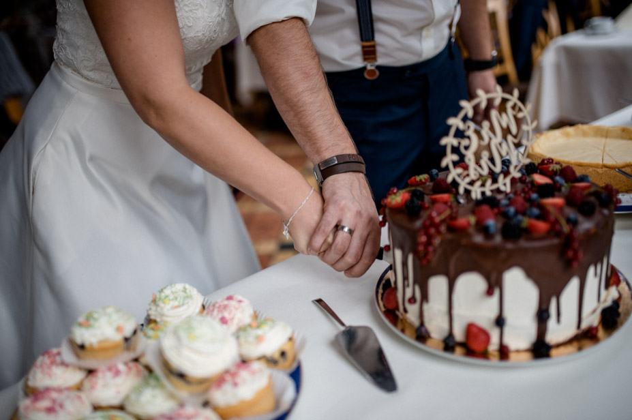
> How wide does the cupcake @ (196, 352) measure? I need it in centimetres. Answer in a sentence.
The real width of the cupcake @ (196, 352) is roughly 7.0 centimetres.
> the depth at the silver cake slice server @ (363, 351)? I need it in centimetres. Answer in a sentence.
The distance from the camera to the silver cake slice server @ (363, 351) is 76.6 centimetres.
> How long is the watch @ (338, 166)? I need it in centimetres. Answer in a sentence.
The object referred to as the watch @ (338, 166) is roughly 6.7 centimetres long.
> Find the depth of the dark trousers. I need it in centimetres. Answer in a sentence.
The distance from the camera to the dark trousers is 130.3 centimetres.
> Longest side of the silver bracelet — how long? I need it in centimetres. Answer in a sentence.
The length of the silver bracelet is about 7.2 centimetres.
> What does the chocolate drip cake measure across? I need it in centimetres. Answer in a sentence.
The chocolate drip cake has a width of 22.3 centimetres.
